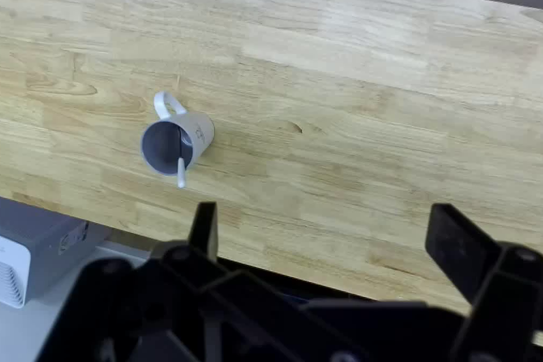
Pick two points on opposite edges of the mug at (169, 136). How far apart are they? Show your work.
Actual size: about 8.8 cm
Endpoints: (150, 125), (201, 154)
Size in pixels = sqrt((201 - 150)^2 + (154 - 125)^2) = 59 px
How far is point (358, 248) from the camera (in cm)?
69.5
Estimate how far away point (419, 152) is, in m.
0.624
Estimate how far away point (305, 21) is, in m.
0.599
